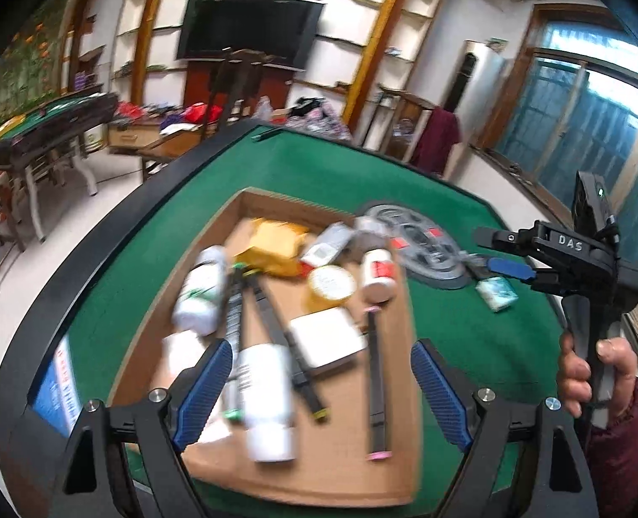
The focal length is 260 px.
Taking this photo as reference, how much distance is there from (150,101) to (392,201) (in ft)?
9.22

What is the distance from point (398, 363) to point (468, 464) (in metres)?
0.17

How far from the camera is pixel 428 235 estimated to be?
0.44m

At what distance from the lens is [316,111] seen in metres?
1.69

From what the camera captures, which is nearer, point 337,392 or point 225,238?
point 337,392

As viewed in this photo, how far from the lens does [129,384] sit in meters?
0.12

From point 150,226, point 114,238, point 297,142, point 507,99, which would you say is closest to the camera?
point 114,238

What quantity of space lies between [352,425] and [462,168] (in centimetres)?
234.0

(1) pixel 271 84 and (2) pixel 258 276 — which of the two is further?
(1) pixel 271 84

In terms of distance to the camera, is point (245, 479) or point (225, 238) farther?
point (225, 238)

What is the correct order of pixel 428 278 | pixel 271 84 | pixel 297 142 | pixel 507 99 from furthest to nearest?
pixel 271 84, pixel 507 99, pixel 297 142, pixel 428 278

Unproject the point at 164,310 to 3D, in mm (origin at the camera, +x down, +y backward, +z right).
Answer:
(39, -173, -122)

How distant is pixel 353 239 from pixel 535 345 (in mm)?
366

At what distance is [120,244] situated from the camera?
228 millimetres

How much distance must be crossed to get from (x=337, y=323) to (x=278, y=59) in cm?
225.0

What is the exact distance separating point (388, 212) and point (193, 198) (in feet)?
1.09

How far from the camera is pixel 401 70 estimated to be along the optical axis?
168.9 cm

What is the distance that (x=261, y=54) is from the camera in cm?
87.4

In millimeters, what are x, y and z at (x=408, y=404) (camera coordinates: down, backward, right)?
(111, -166, 69)

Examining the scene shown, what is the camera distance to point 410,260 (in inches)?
14.27

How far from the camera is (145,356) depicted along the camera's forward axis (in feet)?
0.48

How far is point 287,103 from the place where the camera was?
2.00 meters

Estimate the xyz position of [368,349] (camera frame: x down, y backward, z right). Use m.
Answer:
(0.081, -0.220, 0.044)
